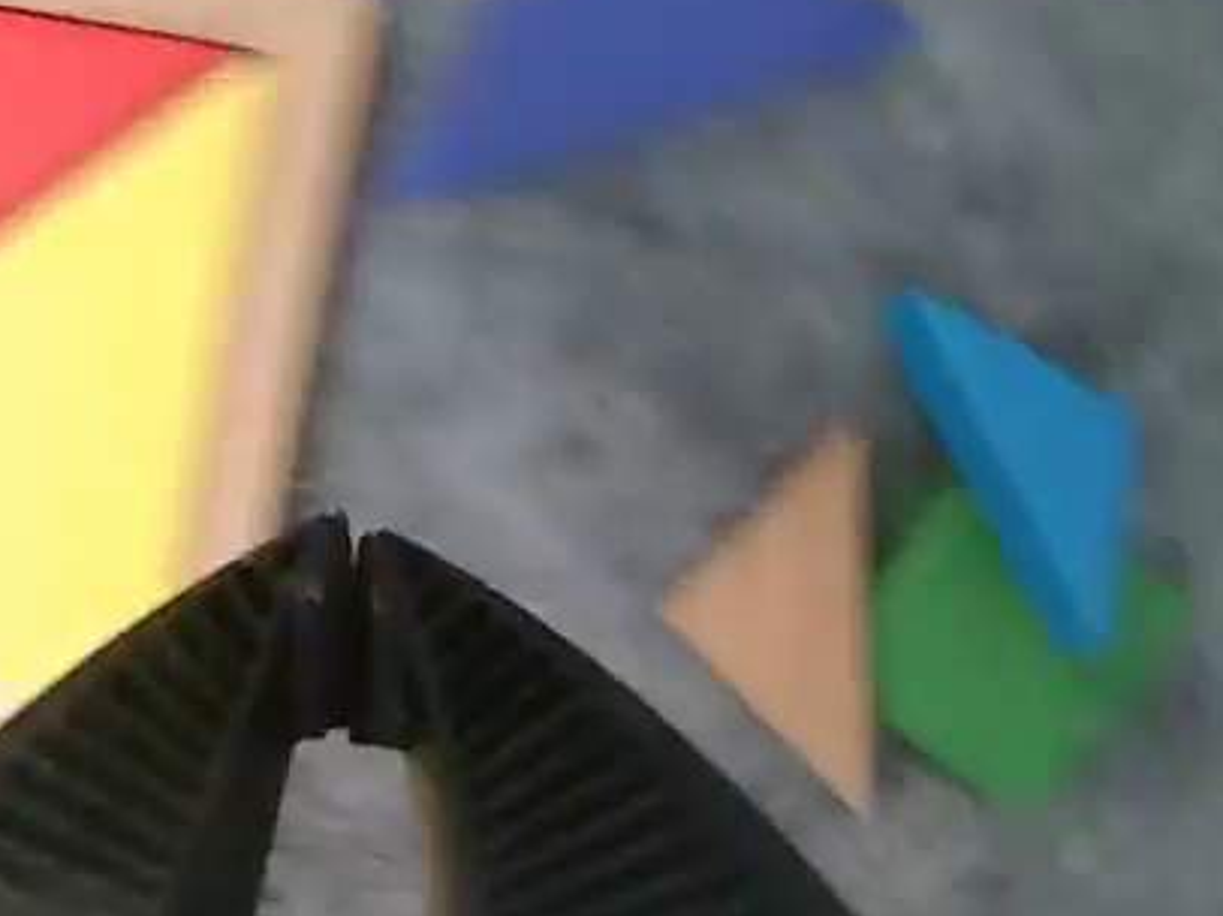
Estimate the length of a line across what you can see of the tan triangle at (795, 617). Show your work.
Real size ≈ 2.5 cm
Opposite edges: (664, 619), (869, 617)
Size in the image = √((869 − 664)² + (619 − 617)²) = 205 px
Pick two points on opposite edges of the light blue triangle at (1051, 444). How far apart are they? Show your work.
Real size ≈ 2.2 cm
Opposite edges: (970, 489), (1124, 405)
Size in the image = √((1124 − 970)² + (489 − 405)²) = 175 px
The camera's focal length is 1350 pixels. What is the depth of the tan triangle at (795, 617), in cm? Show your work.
Distance from the camera = focal length × real size / size in the image = 1350 × 2.5 / 205 = 16.5 cm
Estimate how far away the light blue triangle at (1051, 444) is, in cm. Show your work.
Distance from the camera = focal length × real size / size in the image = 1350 × 2.2 / 175 = 17.0 cm
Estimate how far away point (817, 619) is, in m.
0.167
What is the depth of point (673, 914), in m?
0.083
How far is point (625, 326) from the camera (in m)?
0.170
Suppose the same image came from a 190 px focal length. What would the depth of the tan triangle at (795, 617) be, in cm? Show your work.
Distance from the camera = focal length × real size / size in the image = 190 × 2.5 / 205 = 2.3 cm
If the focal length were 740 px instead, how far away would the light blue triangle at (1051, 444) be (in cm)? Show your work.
Distance from the camera = focal length × real size / size in the image = 740 × 2.2 / 175 = 9.3 cm
